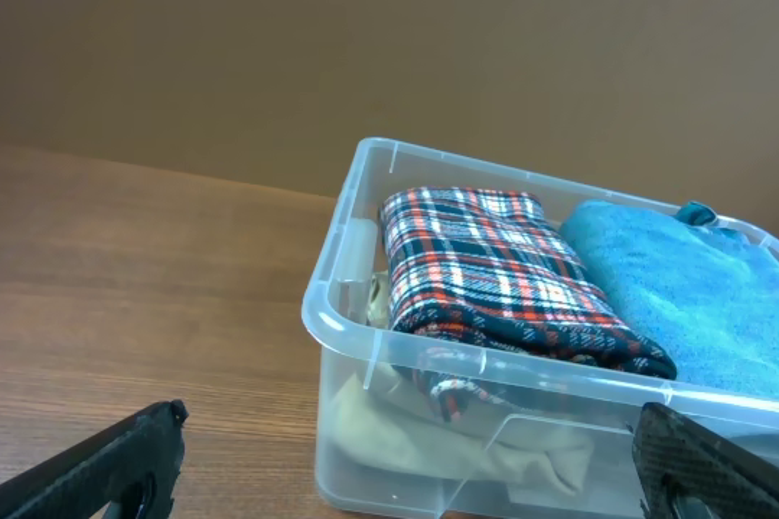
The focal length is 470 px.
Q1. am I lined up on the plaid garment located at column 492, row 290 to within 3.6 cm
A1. No.

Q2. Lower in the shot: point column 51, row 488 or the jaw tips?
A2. Point column 51, row 488.

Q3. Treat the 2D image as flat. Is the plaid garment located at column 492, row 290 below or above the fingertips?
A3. Above.

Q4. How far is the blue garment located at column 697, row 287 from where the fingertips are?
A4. About 30.3 cm.

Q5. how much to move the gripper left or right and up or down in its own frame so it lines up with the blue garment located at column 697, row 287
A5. Right 19.8 cm, then down 8.7 cm.

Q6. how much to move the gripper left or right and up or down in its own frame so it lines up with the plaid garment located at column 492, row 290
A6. Right 4.4 cm, then down 5.5 cm.

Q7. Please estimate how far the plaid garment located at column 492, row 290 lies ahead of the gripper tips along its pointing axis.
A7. About 15.2 cm.

